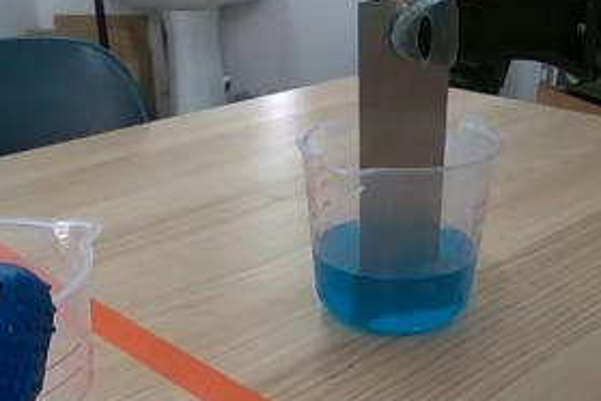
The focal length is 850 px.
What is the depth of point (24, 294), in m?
0.104
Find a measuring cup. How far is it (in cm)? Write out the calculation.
Location: (401, 289)
Opposite edges: (312, 229), (482, 226)
Apparent size = √((482 - 312)² + (229 - 226)²) = 170 px
True size ≈ 7.7 cm
Distance from the camera = focal length × true size / apparent size = 850 × 7.7 / 170 = 38.5 cm
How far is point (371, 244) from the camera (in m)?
0.374
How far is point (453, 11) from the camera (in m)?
0.330
